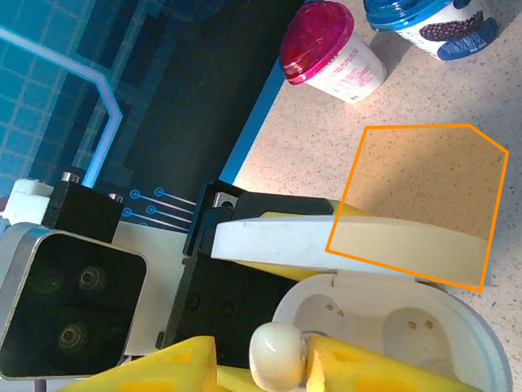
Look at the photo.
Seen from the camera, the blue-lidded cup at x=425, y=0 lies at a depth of 33.1 centimeters.
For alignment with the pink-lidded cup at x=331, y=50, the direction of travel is right.
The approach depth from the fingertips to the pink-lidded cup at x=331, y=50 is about 38.0 centimeters.
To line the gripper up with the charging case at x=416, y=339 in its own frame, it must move 1.1 centimeters up.
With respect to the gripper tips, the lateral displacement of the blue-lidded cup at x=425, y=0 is 14.2 centimeters to the right.
